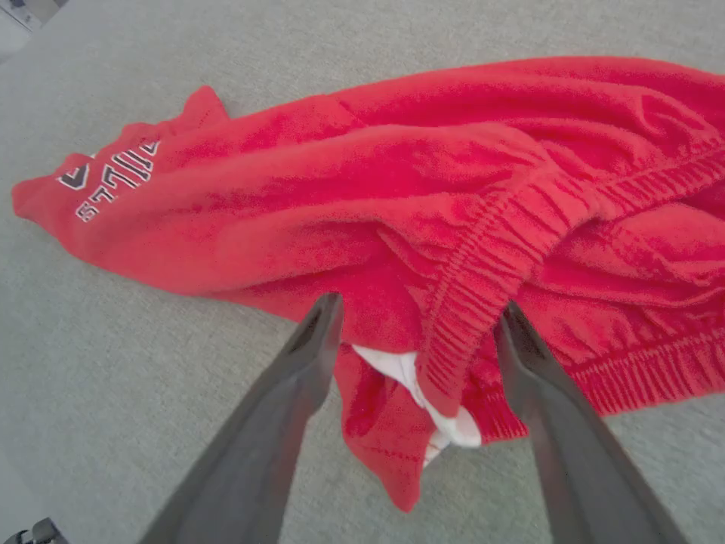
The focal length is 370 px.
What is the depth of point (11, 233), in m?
0.234
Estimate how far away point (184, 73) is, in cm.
23.9
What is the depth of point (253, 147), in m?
0.174
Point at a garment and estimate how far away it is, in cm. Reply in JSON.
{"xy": [447, 174], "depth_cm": 12.1}
